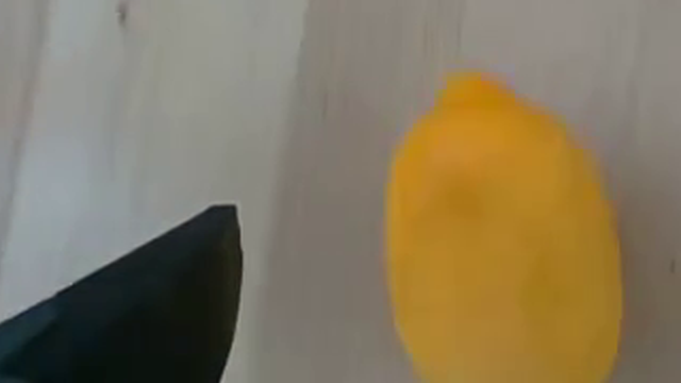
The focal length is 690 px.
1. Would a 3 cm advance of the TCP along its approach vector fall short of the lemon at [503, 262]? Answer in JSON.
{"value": false}
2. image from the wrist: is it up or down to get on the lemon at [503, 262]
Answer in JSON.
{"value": "down"}
